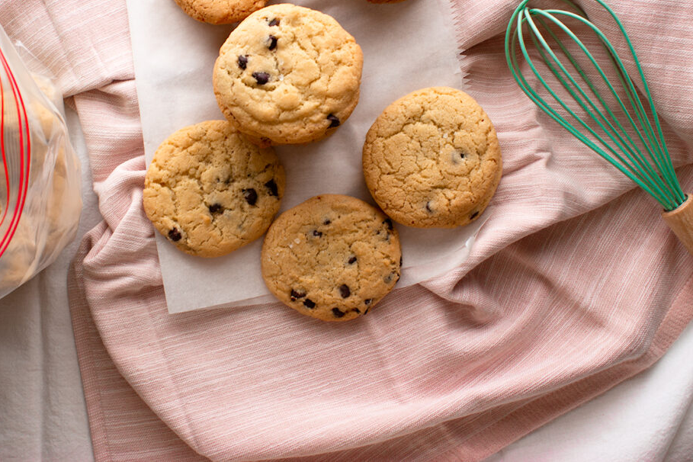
the chocolate chip cookie at (288, 75) distance from lens: 16.7 inches.
distance camera to the whisk loop: 18.4 inches.
depth at pixel (660, 46): 18.0 inches.
sensor-to-pixel (261, 224) distance: 18.4 inches.
pixel (117, 260) depth estimate: 18.6 inches.
